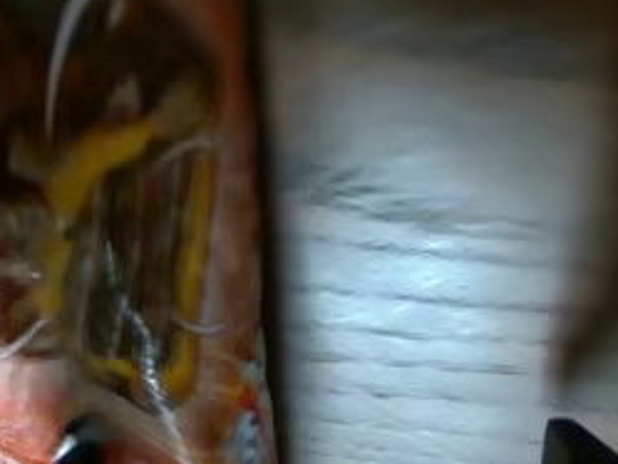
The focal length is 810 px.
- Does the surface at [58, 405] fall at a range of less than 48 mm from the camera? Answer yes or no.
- No.
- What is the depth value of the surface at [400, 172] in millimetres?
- Approximately 87 mm.
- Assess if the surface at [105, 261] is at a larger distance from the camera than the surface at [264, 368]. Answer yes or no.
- No.
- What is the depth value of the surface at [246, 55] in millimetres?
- Approximately 82 mm.
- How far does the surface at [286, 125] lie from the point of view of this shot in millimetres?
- Approximately 86 mm.
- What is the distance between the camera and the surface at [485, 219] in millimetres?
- Approximately 89 mm.
